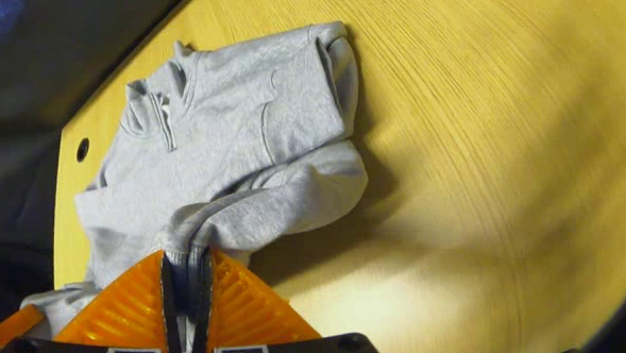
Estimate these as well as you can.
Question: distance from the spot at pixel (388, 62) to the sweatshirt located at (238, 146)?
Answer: 0.166 metres

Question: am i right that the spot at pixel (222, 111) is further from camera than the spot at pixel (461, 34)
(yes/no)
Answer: yes

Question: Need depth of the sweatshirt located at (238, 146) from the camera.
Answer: 0.281 metres

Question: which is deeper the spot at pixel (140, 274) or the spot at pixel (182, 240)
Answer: the spot at pixel (182, 240)

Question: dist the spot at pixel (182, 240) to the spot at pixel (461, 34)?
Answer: 0.289 metres

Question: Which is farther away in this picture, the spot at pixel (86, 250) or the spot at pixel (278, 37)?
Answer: the spot at pixel (86, 250)

